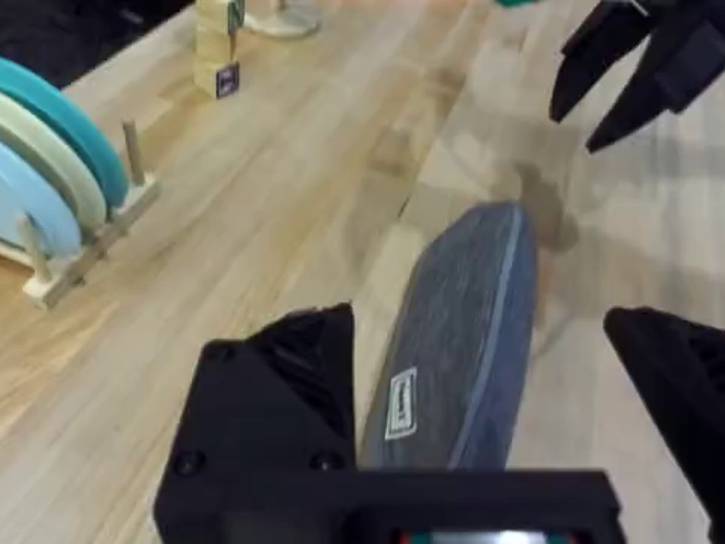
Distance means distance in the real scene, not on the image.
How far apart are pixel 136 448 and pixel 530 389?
0.836ft

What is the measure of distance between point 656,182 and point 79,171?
1.761ft

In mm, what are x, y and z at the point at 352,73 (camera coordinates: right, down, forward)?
(-11, -213, 592)

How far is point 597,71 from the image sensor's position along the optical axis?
0.457m

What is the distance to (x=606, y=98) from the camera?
67.0 centimetres

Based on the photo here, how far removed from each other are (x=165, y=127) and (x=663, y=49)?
1.248ft

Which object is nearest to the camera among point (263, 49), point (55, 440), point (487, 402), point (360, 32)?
point (487, 402)

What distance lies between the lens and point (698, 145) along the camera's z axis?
2.103 feet

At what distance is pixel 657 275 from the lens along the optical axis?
0.483m

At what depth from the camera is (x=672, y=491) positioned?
354mm

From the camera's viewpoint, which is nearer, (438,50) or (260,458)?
(260,458)

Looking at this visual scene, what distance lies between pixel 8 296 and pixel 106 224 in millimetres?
75

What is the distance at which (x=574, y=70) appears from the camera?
458 millimetres

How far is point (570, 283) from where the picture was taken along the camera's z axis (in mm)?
455

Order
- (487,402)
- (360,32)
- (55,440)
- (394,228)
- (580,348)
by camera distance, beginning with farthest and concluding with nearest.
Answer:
(360,32)
(394,228)
(580,348)
(55,440)
(487,402)

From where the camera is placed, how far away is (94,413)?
1.017ft

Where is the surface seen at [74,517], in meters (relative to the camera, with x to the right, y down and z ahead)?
(-0.146, 0.124, 0.276)

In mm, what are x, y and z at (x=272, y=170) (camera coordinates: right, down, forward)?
(-77, -87, 469)

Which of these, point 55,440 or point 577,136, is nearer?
point 55,440

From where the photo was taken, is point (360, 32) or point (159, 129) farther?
point (360, 32)

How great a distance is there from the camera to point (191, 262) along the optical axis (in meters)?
0.391

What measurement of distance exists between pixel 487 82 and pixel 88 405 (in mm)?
531

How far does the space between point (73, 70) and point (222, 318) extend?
196.7 centimetres
